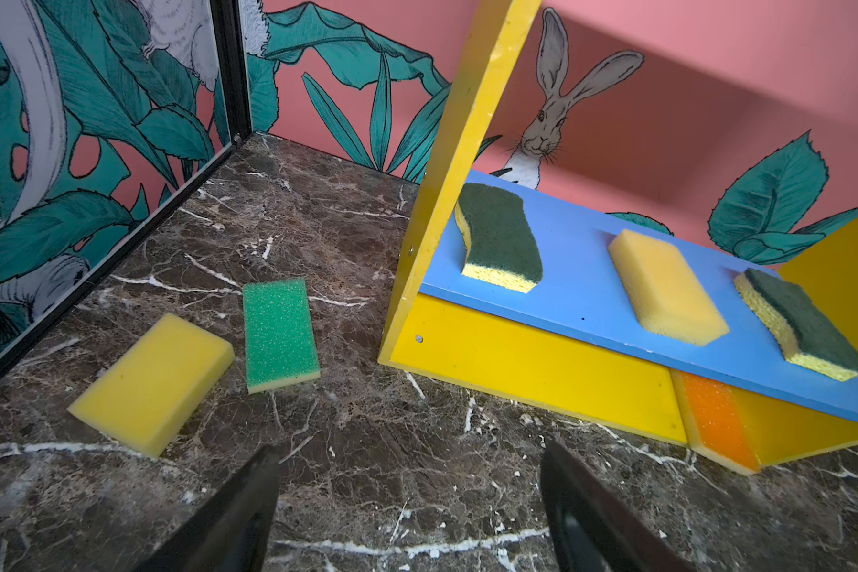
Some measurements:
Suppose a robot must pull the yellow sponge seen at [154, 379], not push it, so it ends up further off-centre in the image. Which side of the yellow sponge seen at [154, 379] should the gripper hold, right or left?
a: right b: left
b
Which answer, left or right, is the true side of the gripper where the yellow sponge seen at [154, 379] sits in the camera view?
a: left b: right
a
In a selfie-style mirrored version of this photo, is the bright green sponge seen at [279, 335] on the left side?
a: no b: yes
a
